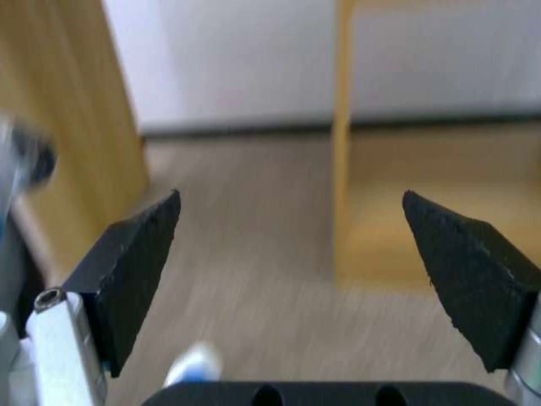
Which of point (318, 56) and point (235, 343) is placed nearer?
point (235, 343)

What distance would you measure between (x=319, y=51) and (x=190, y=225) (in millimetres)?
664

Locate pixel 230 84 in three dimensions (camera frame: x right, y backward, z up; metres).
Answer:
(-0.165, -1.124, 0.361)

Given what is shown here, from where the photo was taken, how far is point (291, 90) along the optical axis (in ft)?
3.59

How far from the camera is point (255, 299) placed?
0.66m

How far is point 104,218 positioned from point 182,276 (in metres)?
0.33

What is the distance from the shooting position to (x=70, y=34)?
74.1 centimetres

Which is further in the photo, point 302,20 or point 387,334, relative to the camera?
point 302,20

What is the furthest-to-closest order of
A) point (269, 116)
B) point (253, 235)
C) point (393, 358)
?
point (269, 116) → point (253, 235) → point (393, 358)

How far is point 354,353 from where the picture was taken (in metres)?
0.54

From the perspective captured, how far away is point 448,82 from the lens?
0.90 meters

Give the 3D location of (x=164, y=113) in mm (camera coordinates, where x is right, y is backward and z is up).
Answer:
(-479, -1234, 299)

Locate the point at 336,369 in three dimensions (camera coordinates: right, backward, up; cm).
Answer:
(12.4, -52.1, -23.9)

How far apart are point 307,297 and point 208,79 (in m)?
0.81

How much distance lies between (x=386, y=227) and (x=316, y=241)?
202 millimetres

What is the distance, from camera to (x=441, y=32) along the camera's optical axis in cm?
85.3

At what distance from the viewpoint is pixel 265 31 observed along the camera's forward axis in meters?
1.02

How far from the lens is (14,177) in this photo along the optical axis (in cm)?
35.1

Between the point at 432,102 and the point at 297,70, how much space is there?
0.48m

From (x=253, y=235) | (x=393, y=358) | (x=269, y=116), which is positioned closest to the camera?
(x=393, y=358)

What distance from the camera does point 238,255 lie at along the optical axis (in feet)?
2.53

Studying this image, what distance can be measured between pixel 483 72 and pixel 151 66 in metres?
1.22

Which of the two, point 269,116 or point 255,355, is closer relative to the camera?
point 255,355
